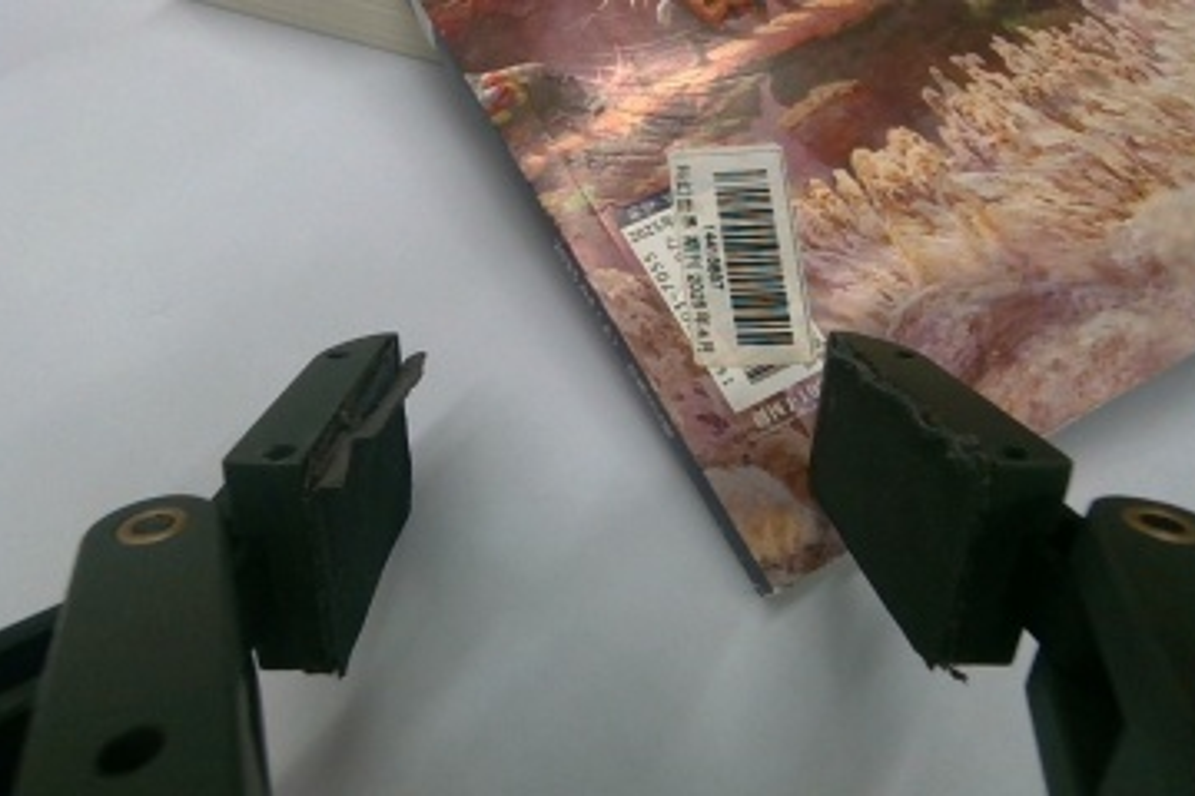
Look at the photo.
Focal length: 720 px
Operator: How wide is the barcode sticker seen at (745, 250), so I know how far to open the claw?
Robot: 1.7 cm
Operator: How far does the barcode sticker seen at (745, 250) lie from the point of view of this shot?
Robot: 10.8 cm
